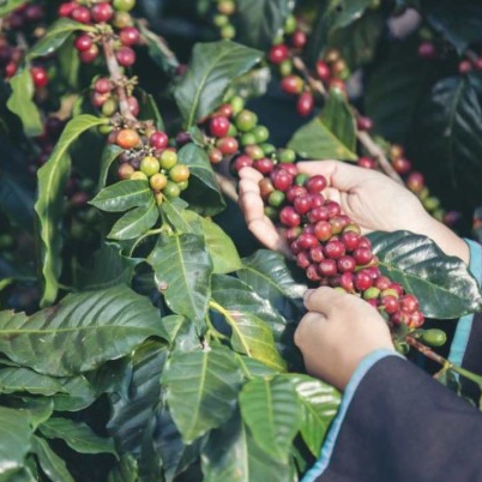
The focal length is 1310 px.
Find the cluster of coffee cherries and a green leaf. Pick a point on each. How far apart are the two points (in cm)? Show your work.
Cluster of coffee cherries: at (333, 245), depth: about 93.3 cm
Green leaf: at (55, 203), depth: about 98.1 cm
Difference across the image: about 20.3 cm
Depth difference = 98.1 - 93.3 = 4.8 cm
Distance = sqrt(difference across the image^2 + depth difference^2) = sqrt(20.3^2 + 4.8^2) = 20.9 cm
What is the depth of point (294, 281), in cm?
96.3
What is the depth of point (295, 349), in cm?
93.1
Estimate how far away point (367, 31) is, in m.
1.180
